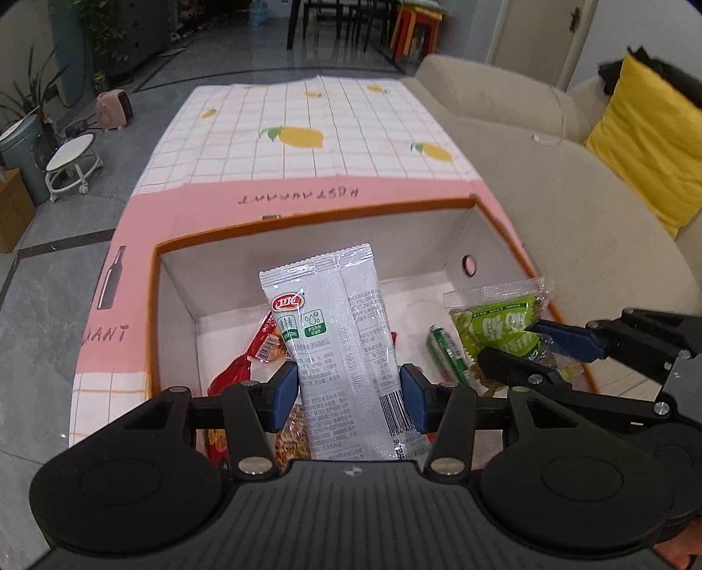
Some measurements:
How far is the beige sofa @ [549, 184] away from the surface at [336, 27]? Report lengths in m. 3.460 metres
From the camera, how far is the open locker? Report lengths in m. Can't see any open locker
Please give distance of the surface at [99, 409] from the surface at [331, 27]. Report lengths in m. 4.360 metres
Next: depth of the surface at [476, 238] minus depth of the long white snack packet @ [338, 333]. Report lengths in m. 0.150 metres
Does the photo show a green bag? Yes
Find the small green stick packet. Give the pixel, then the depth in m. [448, 353], 0.293 metres
